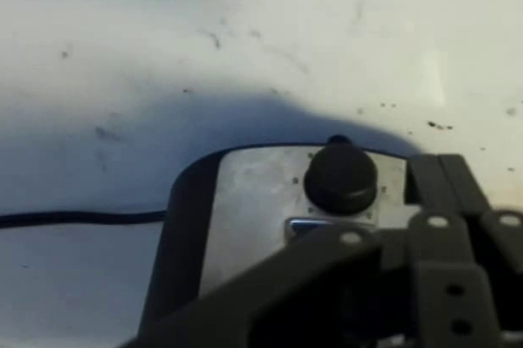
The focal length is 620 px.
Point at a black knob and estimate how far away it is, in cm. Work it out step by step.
Location: (342, 173)
Edges: (303, 178), (376, 178)
Size in the image = 376 - 303 = 73 px
Real size ≈ 2.8 cm
Depth = focal length × real size / size in the image = 620 × 2.8 / 73 = 23.8 cm
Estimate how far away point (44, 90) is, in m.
0.271
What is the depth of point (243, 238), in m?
0.232
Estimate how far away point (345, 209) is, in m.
0.236
